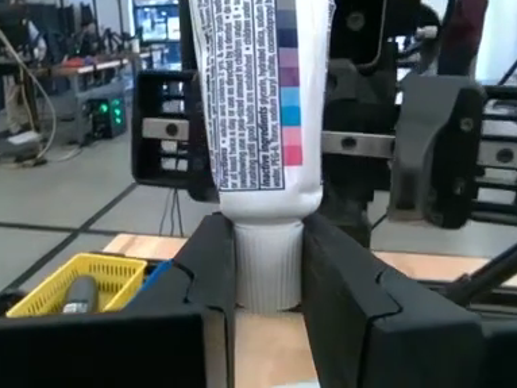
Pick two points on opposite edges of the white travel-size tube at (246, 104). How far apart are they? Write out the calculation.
Real span: about 2.5 cm
Endpoints: (205, 107), (323, 101)
Span in pixels = sqrt((323 - 205)^2 + (107 - 101)^2) = 118 px
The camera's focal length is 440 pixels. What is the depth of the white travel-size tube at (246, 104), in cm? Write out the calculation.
Depth = focal length * real span / span in pixels = 440 * 2.5 / 118 = 9.3 cm
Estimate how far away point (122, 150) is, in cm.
427.1
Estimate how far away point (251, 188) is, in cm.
8.8
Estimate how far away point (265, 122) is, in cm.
8.7
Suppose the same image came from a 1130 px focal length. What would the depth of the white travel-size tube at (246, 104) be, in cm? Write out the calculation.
Depth = focal length * real span / span in pixels = 1130 * 2.5 / 118 = 23.9 cm
